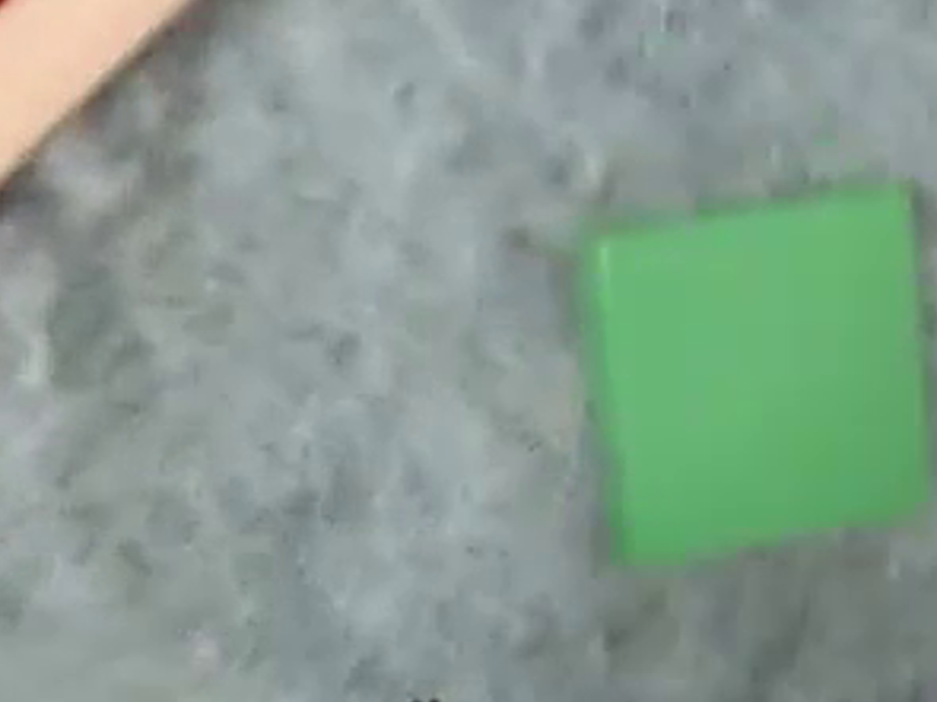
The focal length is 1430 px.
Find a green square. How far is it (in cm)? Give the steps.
Location: (757, 373)
Edge pixels: (589, 404), (930, 344)
Size in the image = sqrt((930 - 589)^2 + (404 - 344)^2) = 346 px
Physical size ≈ 3.8 cm
Depth = focal length * physical size / size in the image = 1430 * 3.8 / 346 = 15.7 cm
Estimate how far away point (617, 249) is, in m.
0.15
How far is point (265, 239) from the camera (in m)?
0.14
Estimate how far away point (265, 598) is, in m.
0.15
